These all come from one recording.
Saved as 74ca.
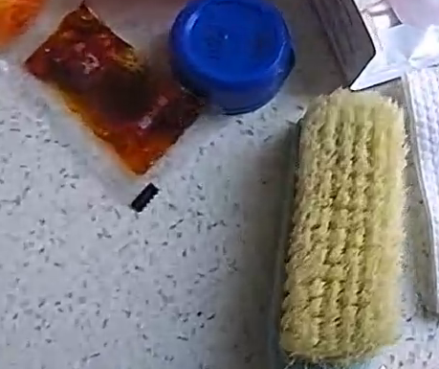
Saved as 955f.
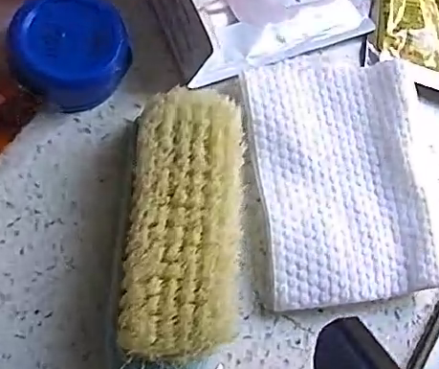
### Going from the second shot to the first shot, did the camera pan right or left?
left

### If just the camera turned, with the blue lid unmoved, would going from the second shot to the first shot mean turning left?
yes

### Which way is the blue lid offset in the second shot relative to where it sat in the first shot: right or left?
left

